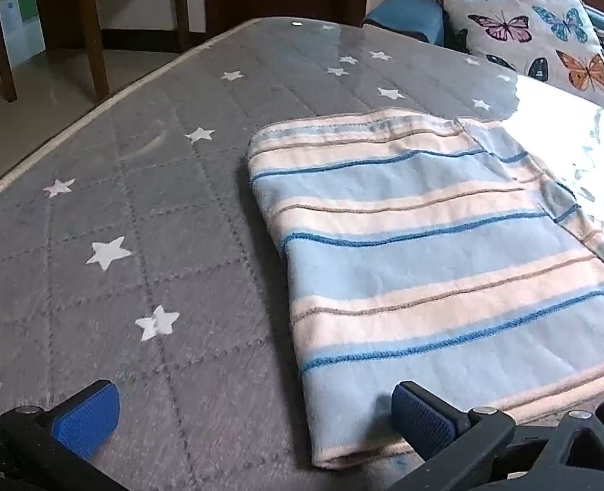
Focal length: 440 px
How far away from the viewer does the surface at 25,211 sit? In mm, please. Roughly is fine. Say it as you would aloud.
Two hundred fifty-eight millimetres
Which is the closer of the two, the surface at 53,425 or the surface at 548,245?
The surface at 53,425
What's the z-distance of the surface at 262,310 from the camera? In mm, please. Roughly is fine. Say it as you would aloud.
Two hundred twelve millimetres
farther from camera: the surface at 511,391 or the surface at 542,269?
The surface at 542,269
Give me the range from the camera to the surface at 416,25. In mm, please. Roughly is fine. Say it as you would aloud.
One thousand one hundred forty-two millimetres
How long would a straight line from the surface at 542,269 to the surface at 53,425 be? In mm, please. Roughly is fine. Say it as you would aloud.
Two hundred twenty-five millimetres
